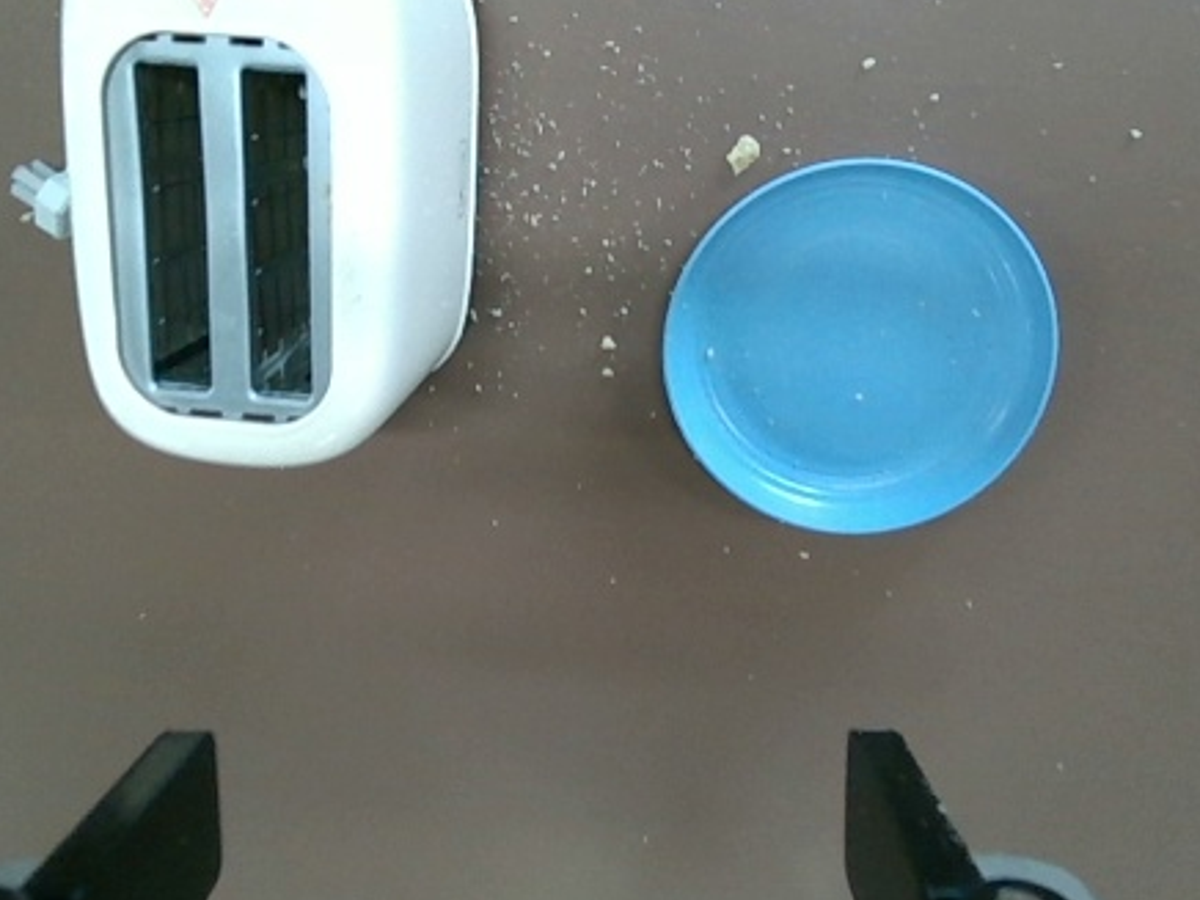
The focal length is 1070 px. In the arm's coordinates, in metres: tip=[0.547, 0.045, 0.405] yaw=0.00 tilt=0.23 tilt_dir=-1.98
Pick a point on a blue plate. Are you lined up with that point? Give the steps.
Blue plate: at (860, 350)
Going straight down, the gripper lands at: (656, 236)
Offset right in the picture ≈ 0.107 m
Offset up in the picture ≈ -0.060 m
Picture right, in the arm's axes = (cos(yaw), sin(yaw)) = (cos(0.00), sin(0.00)) = (1.000, 0.000)
Picture up, in the arm's axes = (-sin(yaw), cos(yaw)) = (0.000, 1.000)
Move = offset right × picture right + offset up × picture up = 0.107 × (1.000, 0.000) + (-0.060) × (0.000, 1.000) = (0.107, -0.060) m
New position = tip + move = (0.547, 0.045) + (0.107, -0.060) = (0.654, -0.015) m
Distance to move = √(0.107² + (-0.060)²) = 0.123 m
Lined up (within 0.02 m)? 0.123 ≥ 0.02, so no
